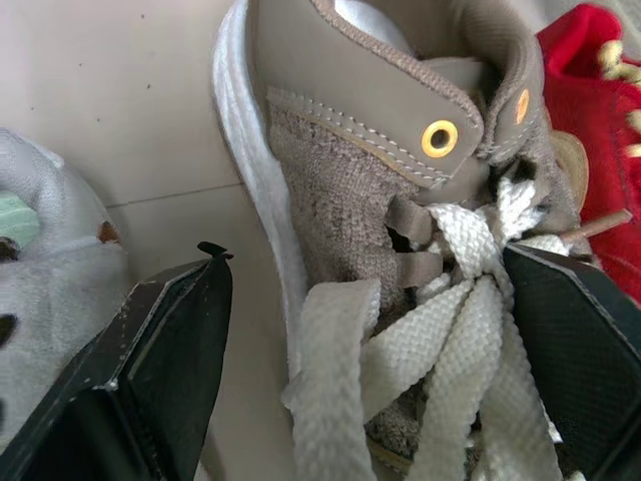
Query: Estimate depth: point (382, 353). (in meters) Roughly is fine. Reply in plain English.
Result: The distance from the camera to point (382, 353) is 0.07 m.
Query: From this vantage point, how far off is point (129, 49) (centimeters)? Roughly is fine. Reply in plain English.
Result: Along the camera's viewing axis, point (129, 49) is 16 cm out.
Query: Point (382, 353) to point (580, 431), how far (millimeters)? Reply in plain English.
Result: A string stretched from point (382, 353) to point (580, 431) would measure 36 mm.
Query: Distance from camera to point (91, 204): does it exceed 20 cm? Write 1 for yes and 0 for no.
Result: 0
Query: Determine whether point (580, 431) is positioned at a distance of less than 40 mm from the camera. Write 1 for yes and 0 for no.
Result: 0
